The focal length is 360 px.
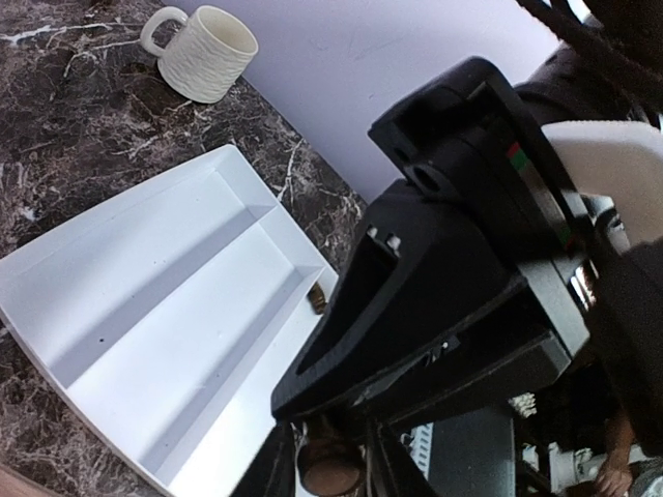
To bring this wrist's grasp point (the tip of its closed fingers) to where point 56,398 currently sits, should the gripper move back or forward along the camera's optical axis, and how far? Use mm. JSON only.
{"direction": "forward", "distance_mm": 72}

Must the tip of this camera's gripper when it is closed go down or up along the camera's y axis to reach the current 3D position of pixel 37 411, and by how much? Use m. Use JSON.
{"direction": "down", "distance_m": 0.044}

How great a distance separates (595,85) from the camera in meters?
0.08

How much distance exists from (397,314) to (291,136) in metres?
0.48

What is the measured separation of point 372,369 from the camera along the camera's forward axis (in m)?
0.08

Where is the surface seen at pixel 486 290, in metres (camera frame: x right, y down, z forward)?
(0.035, 0.009, 0.070)

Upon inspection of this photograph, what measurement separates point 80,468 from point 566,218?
0.863 ft

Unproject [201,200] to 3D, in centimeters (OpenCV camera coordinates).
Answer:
(-11.6, -4.8, 32.5)

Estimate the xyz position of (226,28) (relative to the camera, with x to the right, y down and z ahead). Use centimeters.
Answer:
(-11.9, -27.5, 37.1)

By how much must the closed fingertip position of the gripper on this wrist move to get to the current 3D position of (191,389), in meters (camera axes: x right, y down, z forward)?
(-0.099, 0.048, 0.143)

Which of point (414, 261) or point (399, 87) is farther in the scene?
point (399, 87)

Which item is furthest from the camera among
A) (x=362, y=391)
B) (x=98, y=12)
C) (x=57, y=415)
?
(x=98, y=12)

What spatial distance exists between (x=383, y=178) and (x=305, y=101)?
199mm

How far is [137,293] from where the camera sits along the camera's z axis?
0.782 feet

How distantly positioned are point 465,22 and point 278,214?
41.3cm

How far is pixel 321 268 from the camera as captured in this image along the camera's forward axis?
369 mm

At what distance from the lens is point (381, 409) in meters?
0.09

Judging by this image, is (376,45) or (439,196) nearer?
(439,196)

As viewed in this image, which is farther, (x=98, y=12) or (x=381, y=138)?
(x=98, y=12)

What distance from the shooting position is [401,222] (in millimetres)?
91

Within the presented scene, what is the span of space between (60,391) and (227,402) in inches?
5.15

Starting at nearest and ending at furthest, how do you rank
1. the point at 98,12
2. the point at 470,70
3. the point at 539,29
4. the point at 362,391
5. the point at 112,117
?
the point at 470,70, the point at 362,391, the point at 112,117, the point at 98,12, the point at 539,29

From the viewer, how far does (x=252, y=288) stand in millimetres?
325

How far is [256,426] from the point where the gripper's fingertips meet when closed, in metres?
0.20

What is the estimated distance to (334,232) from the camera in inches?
18.76

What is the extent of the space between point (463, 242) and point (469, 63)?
0.04m

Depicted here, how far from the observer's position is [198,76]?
352 mm
